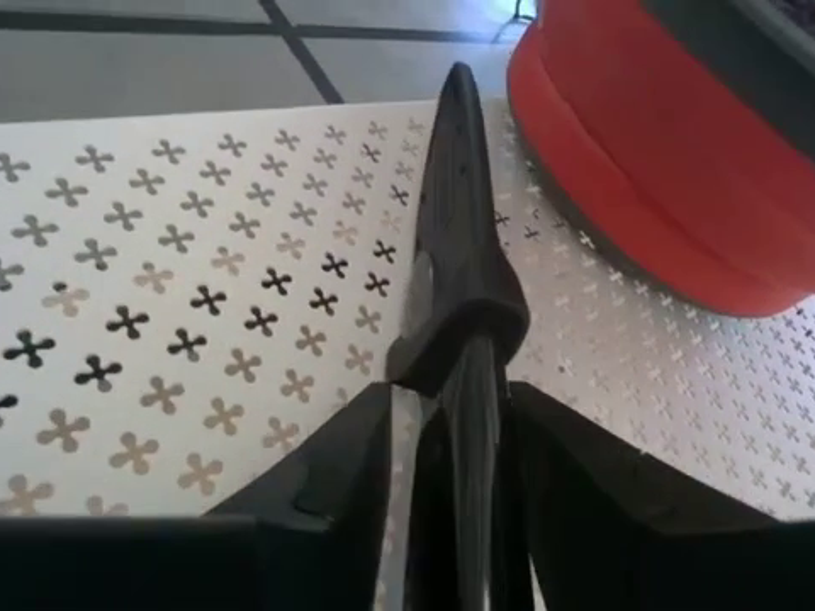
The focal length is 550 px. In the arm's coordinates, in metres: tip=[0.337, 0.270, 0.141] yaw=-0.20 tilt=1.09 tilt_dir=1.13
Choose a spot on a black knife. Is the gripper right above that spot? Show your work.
Black knife: at (462, 289)
Where the gripper would land: (456, 406)
Gap right in the image ≈ -0.008 m
Gap up in the image ≈ 0.012 m
Image right, in the arm's axes = (cos(yaw), sin(yaw)) = (cos(-0.20), sin(-0.20)) = (0.980, -0.199)
Image up, in the arm's axes = (-sin(yaw), cos(yaw)) = (0.199, 0.980)
Move = gap right × image right + gap up × image up = -0.008 × (0.980, -0.199) + 0.012 × (0.199, 0.980) = (-0.005, 0.013) m
New position = tip + move = (0.337, 0.270) + (-0.005, 0.013) = (0.332, 0.283) m
Length of the move = √((-0.005)² + 0.013²) = 0.014 m
Lined up (within 0.02 m)? 0.014 < 0.02, so yes
